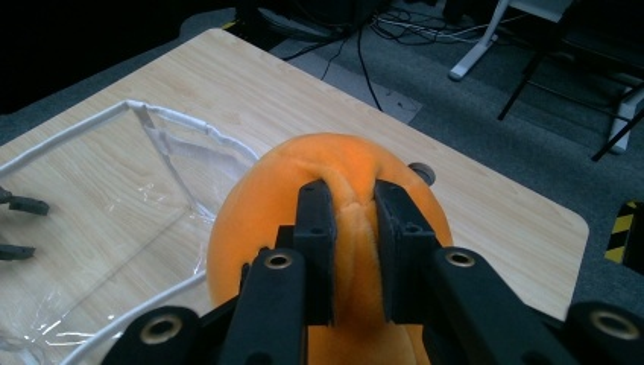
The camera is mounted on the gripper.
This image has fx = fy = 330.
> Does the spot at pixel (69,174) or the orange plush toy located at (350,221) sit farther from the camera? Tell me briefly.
The spot at pixel (69,174) is farther.
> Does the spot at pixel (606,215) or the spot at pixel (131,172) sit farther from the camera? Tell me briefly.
The spot at pixel (606,215) is farther.
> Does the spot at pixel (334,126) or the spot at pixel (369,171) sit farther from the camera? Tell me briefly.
The spot at pixel (334,126) is farther.
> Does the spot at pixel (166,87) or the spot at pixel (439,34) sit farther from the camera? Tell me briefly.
The spot at pixel (439,34) is farther.
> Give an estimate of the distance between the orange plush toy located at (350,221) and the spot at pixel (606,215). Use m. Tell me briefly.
Just about 1.606m.
